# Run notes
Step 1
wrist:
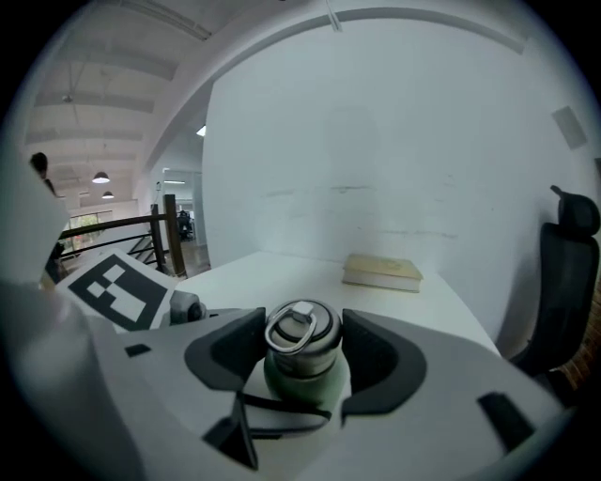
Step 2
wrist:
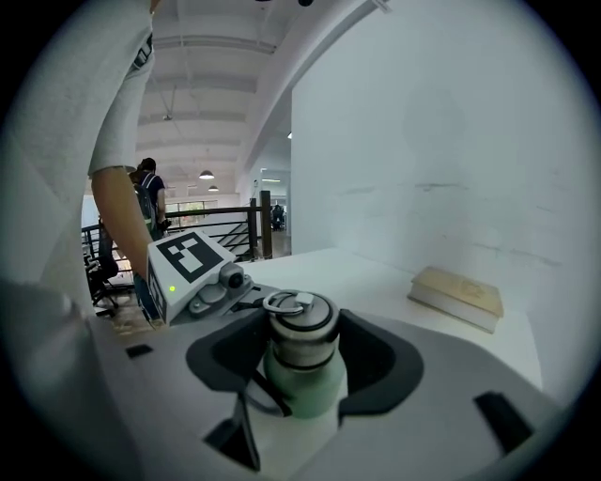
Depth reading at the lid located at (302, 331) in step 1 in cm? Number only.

9.2

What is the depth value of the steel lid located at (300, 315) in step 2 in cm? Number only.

9.8

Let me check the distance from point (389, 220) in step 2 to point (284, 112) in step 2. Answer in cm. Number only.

185.4

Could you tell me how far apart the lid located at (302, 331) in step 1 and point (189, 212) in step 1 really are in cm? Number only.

578.2

